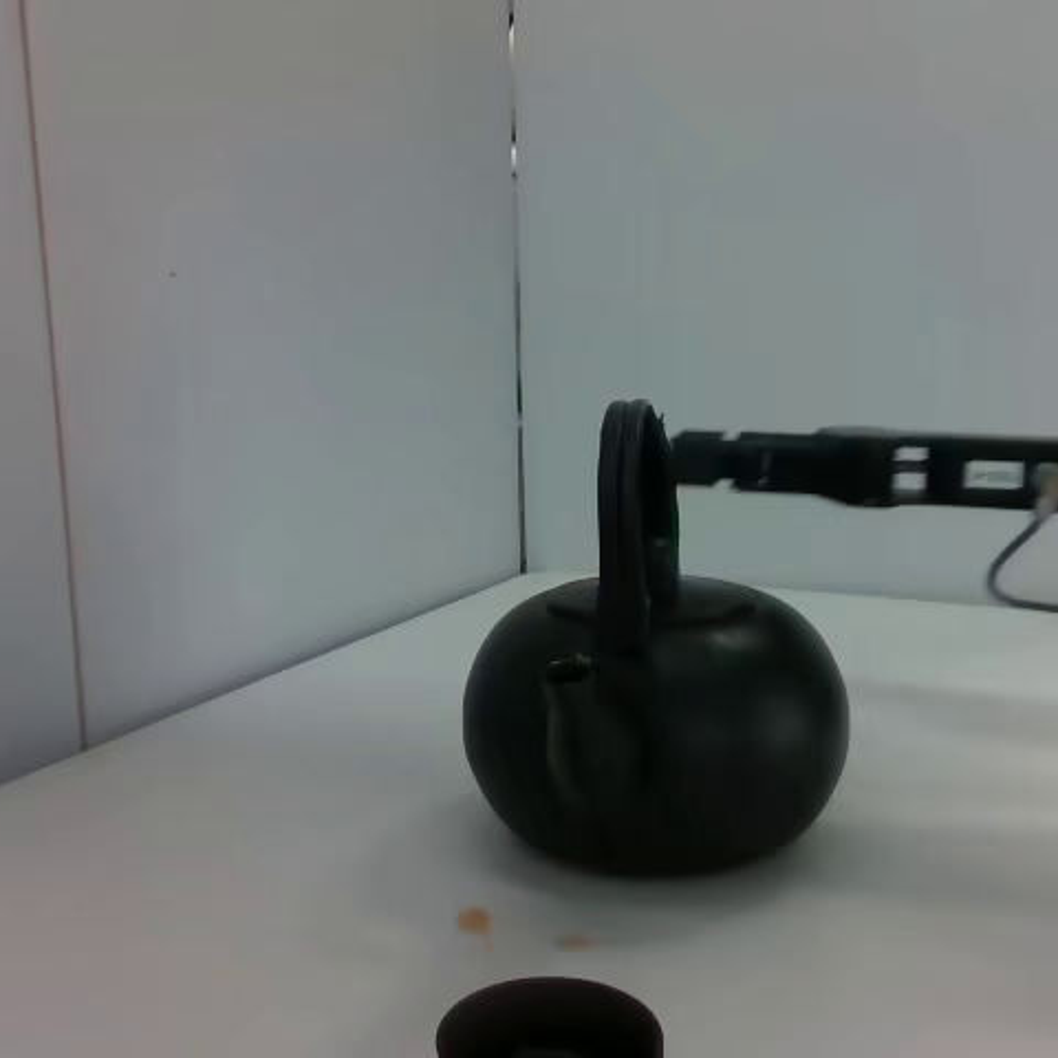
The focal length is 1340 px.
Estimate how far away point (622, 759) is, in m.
0.412
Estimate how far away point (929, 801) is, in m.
0.514
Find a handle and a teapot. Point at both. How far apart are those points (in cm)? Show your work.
Handle: at (633, 497), depth ≈ 41.3 cm
Teapot: at (660, 739), depth ≈ 40.9 cm
Difference in the image plane ≈ 7.5 cm
Depth difference = 41.3 - 40.9 = 0.4 cm
Distance = sqrt(difference in the image plane^2 + depth difference^2) = sqrt(7.5^2 + 0.4^2) = 7.5 cm
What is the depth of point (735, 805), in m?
0.411
